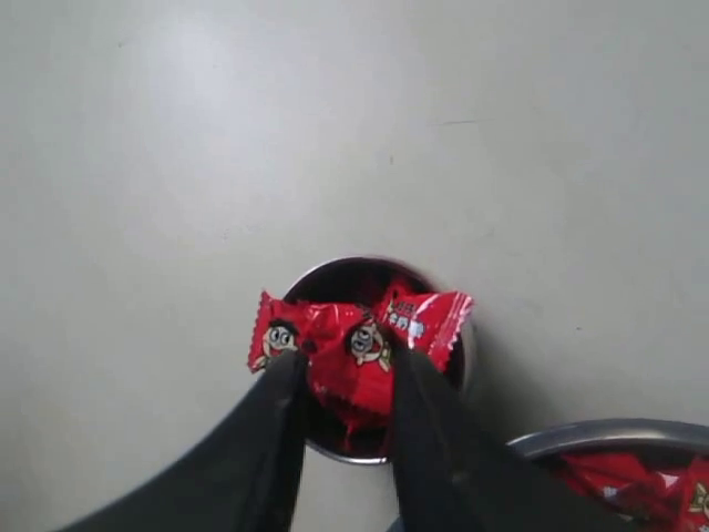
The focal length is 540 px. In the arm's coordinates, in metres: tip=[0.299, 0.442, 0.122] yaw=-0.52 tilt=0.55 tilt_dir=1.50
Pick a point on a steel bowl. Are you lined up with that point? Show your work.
Steel bowl: at (330, 282)
Spot straight below the gripper: (386, 368)
Gap right in the image ≈ -0.023 m
Gap up in the image ≈ 0.027 m
Image right, in the arm's axes = (cos(yaw), sin(yaw)) = (cos(-0.52), sin(-0.52)) = (0.868, -0.497)
Image up, in the arm's axes = (-sin(yaw), cos(yaw)) = (0.497, 0.868)
Move = gap right × image right + gap up × image up = -0.023 × (0.868, -0.497) + 0.027 × (0.497, 0.868) = (-0.007, 0.035) m
Goal = tip + move = (0.299, 0.442) + (-0.007, 0.035) = (0.292, 0.477) m
Distance to move = √((-0.007)² + 0.035²) = 0.036 m
Lined up (within 0.02 m)? 0.036 ≥ 0.02, so no
